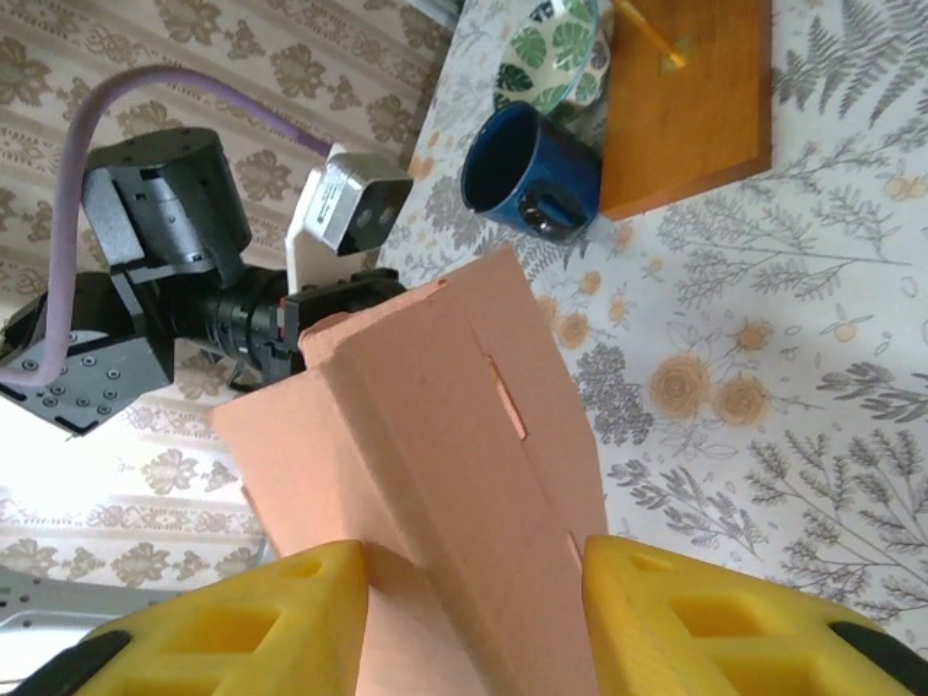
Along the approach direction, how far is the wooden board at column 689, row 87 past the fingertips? Estimated 0.352 meters.
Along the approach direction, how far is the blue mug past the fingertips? Estimated 0.340 meters.
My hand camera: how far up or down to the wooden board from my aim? 0.070 meters up relative to the gripper axis.
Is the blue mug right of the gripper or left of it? The answer is right.
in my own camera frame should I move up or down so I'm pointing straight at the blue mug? Direction: up.
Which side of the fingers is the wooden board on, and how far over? Approximately 0.153 meters right.
